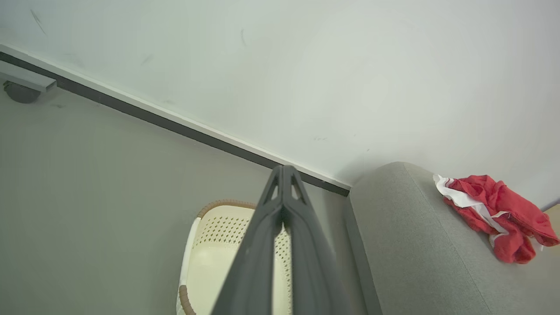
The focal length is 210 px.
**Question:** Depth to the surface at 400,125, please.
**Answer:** 70.2 cm.

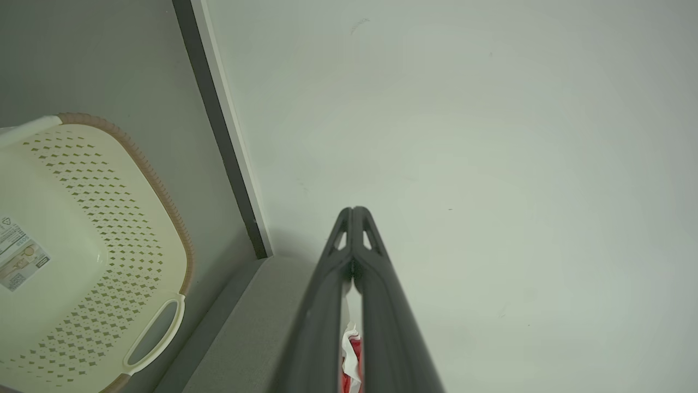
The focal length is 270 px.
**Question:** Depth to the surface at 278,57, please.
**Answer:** 41.6 cm.

